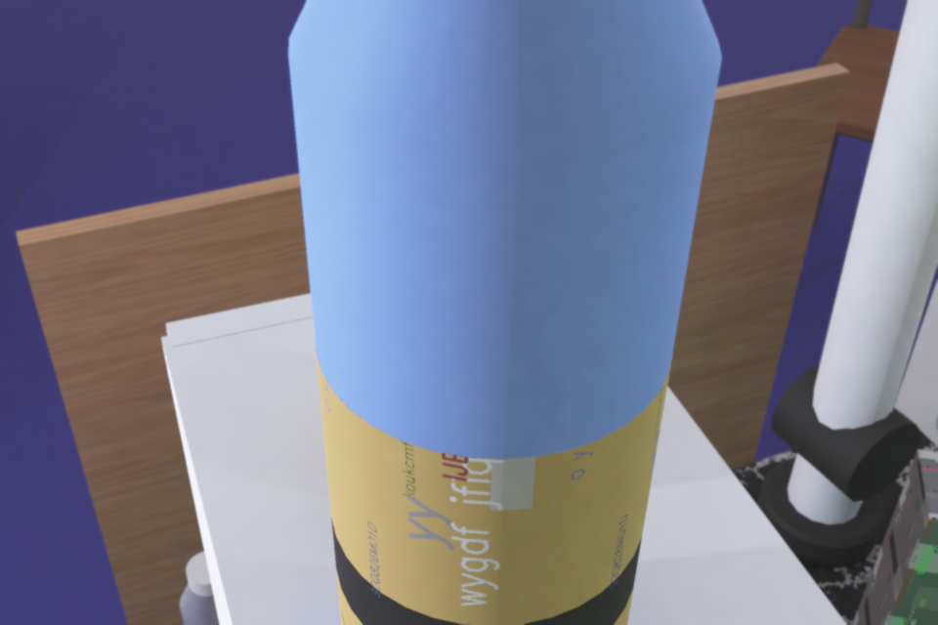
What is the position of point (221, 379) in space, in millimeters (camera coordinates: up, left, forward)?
(-29, 109, 494)

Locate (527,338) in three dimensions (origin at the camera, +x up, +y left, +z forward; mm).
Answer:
(-5, -12, 224)

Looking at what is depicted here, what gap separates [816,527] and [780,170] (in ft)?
1.218

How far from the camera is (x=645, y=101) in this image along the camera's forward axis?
0.202m

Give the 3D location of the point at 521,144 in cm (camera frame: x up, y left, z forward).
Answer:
(2.9, -0.9, 19.6)

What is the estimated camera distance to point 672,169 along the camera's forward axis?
0.706 ft

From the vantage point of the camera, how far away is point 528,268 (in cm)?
21.3

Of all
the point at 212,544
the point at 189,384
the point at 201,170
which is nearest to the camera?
the point at 212,544

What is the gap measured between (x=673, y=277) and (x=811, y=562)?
776mm

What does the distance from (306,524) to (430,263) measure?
24.0cm

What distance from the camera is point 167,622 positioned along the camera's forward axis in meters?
1.148

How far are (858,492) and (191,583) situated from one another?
1.690 ft

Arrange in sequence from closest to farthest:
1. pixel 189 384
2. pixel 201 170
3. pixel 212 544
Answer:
pixel 212 544 → pixel 189 384 → pixel 201 170

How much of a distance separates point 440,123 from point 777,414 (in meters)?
0.778

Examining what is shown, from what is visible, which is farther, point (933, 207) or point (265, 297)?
point (265, 297)

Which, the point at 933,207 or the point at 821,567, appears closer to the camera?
the point at 933,207

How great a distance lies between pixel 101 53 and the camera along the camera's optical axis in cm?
309.6

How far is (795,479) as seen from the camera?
945 mm

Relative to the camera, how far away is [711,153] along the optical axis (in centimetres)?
107.1

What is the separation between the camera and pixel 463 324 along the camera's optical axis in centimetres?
22.2

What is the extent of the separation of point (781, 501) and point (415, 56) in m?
0.838

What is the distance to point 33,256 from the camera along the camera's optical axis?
0.847 meters

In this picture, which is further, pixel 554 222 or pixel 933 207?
pixel 933 207
